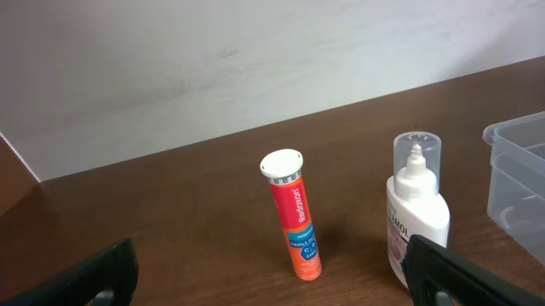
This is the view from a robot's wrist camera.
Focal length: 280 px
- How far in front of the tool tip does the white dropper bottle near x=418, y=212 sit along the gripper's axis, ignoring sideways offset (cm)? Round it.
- 9 cm.
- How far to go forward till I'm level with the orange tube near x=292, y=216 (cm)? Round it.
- 11 cm.
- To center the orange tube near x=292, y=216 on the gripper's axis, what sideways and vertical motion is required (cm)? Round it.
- Right: 2 cm, down: 8 cm.
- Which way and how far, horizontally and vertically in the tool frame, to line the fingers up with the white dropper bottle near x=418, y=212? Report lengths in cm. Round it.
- Right: 11 cm, down: 5 cm.
